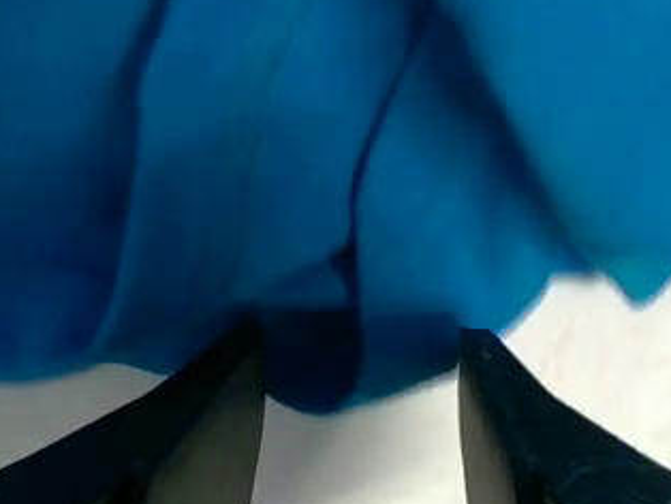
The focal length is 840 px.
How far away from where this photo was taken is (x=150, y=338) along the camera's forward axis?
0.136 meters

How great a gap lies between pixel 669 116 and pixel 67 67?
98 millimetres

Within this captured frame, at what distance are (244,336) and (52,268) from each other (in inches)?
1.25

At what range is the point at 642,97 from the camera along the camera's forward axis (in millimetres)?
139

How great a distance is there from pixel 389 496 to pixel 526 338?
4.7cm

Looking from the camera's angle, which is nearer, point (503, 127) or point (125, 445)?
point (125, 445)

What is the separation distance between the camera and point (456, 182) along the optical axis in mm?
144

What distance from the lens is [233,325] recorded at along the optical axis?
14.4cm

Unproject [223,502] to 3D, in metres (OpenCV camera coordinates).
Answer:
(-0.015, 0.035, 0.117)

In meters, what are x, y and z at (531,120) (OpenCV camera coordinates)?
(0.032, -0.021, 0.134)

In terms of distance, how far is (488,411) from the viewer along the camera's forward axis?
10.2cm

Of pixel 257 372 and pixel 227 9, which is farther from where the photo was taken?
pixel 257 372

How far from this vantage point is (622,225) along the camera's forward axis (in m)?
0.148

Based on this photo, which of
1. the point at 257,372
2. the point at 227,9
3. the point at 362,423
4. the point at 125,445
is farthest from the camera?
the point at 362,423

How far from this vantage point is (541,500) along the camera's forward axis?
74 millimetres

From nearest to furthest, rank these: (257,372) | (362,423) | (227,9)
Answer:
(227,9) < (257,372) < (362,423)

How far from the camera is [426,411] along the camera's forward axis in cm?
18.1

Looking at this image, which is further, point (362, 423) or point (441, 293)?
point (362, 423)

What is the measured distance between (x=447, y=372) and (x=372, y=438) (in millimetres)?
27

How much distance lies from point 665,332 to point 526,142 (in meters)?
0.091

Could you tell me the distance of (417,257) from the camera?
145 millimetres

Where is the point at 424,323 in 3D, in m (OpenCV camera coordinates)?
(0.016, 0.013, 0.152)
